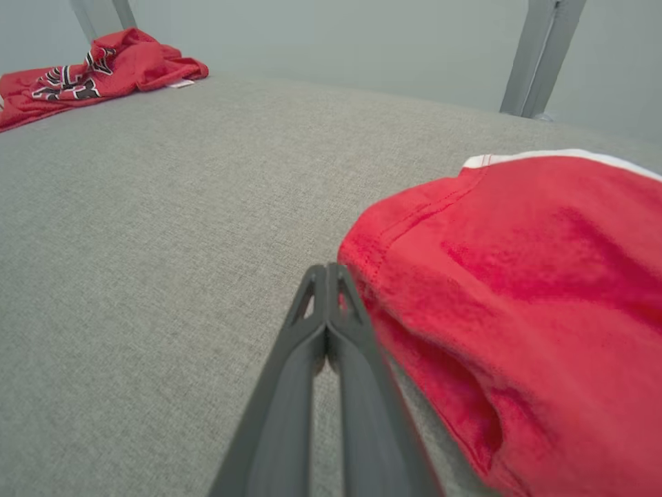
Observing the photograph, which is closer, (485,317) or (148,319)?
(485,317)

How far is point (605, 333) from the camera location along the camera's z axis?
133 millimetres

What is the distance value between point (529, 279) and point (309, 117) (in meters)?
0.266

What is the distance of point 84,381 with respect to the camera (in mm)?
172

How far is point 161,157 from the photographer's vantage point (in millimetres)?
302

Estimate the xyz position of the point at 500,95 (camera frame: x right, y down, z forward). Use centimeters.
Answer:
(30.1, -27.2, 61.4)

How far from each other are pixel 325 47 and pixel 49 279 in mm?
685

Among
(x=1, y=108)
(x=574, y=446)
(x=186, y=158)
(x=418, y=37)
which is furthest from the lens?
(x=418, y=37)

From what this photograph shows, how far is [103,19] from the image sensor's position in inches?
33.44

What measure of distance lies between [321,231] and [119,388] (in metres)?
0.142

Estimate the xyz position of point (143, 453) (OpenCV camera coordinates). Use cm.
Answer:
(-8.5, 9.4, 14.9)

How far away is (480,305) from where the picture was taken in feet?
0.398

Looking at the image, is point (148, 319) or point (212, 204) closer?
point (148, 319)

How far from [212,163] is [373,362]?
0.263m

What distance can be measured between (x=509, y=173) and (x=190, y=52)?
0.973 m

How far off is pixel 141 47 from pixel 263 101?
20.6 centimetres

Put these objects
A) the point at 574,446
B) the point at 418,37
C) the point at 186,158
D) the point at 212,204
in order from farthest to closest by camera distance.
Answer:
the point at 418,37 → the point at 186,158 → the point at 212,204 → the point at 574,446

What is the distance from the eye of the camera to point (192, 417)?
155mm

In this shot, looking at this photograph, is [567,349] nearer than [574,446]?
No

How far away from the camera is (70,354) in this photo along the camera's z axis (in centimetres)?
18.2

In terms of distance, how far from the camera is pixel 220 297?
0.637 feet

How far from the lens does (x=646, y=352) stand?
124 mm

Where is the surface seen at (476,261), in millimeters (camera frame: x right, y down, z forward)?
(64, 6, 153)
